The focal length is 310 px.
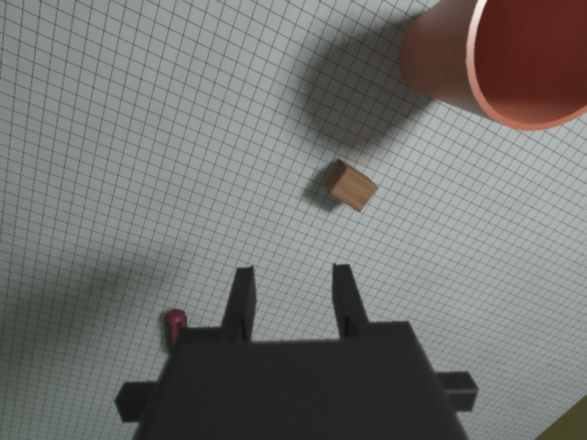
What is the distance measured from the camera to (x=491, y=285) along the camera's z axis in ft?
1.021

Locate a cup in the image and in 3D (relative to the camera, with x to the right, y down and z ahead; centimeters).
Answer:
[508,60], at (13.3, -9.9, 18.9)

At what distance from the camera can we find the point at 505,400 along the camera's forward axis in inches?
15.36

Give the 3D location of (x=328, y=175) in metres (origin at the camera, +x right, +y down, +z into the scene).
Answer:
(0.028, -0.036, 0.246)

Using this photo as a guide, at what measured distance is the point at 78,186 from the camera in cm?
24.1

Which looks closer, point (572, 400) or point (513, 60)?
point (513, 60)

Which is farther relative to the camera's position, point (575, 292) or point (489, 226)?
point (575, 292)

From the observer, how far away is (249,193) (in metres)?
0.253

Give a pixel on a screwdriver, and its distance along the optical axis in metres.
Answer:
[173, 325], 0.280 metres

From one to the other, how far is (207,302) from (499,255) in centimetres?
28.5

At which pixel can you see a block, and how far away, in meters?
(349,185), 0.223 meters

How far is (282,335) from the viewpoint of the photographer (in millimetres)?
319

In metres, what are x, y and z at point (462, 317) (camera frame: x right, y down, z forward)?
(0.180, 0.104, 0.327)

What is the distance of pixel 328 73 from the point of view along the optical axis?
0.220m

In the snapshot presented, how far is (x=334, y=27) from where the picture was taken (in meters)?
0.209

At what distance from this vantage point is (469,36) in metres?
0.124

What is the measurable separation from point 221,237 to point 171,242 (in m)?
0.044

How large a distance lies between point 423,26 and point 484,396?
1.396 feet

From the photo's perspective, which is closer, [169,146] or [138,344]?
[169,146]

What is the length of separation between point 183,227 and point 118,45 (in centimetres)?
13.8
